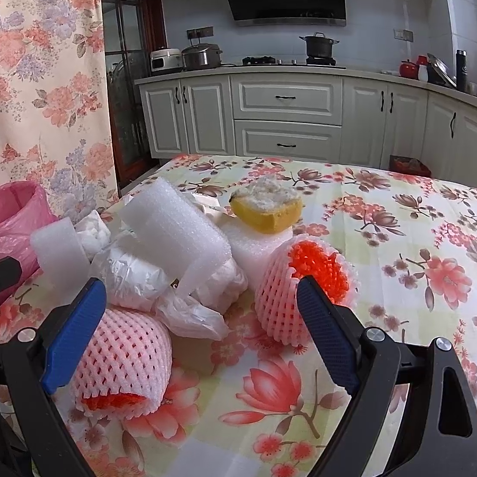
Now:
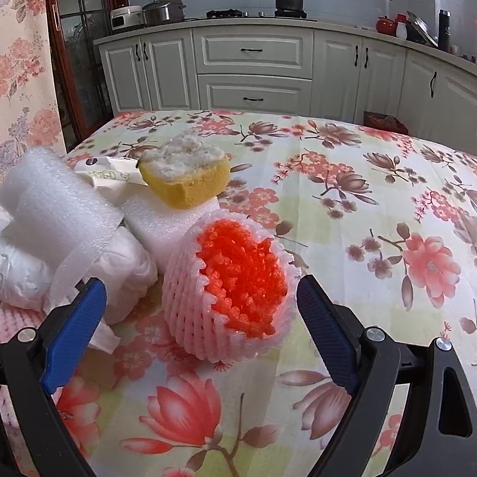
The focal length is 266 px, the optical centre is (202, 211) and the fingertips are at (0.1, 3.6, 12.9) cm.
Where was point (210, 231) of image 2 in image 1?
[298, 248]
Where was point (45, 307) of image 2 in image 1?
[158, 307]
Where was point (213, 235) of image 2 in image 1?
[299, 250]
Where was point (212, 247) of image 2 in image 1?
[299, 259]
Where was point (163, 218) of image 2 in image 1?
[255, 240]
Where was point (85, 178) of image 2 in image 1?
[198, 206]
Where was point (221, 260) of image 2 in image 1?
[305, 267]
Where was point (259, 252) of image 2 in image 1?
[328, 262]
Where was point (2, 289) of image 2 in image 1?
[118, 289]
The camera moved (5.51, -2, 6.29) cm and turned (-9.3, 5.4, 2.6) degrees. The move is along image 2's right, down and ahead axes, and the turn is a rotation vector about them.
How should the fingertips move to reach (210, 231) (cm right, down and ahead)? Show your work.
Same point in image 1: (298, 248)
Lens distortion: too large to triangulate
Depth by eye ≈ 15.5 cm
Right of the camera = (x - centre x) · depth / focal length = (210 - 202) · 15.5 / 266 = 0.5 cm
Down from the camera = (y - centre y) · depth / focal length = (231 - 211) · 15.5 / 266 = 1.2 cm
From the fingertips = (right, down, depth) - fingertips = (0.5, 1.2, 15.5) - (0.1, 3.6, 12.9) = (0.4, -2.4, 2.6) cm
If I closed now, would that point be between the fingertips? no
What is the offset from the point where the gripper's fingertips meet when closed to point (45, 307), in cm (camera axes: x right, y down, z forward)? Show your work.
Same point in image 1: (158, 307)
Lens distortion: too large to triangulate
Depth by eye ≈ 14.9 cm
Right of the camera ≈ -10.7 cm
Down from the camera ≈ 6.6 cm
From the fingertips = (right, down, depth) - fingertips = (-10.7, 6.6, 14.9) - (0.1, 3.6, 12.9) = (-10.8, 3.0, 2.0) cm
If I closed now, would that point be between the fingertips? no
